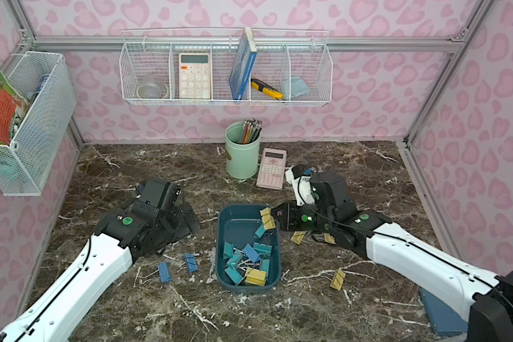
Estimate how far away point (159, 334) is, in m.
0.828
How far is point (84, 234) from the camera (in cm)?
100.7
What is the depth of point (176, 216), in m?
0.717
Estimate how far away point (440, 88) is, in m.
1.069
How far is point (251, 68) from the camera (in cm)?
87.8
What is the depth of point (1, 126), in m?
0.772
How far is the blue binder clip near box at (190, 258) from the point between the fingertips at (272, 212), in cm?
26.9
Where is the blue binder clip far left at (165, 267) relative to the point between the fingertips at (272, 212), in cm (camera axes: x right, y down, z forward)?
-27.5, 15.7, 7.4
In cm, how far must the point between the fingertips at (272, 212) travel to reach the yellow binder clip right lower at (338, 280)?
25.7
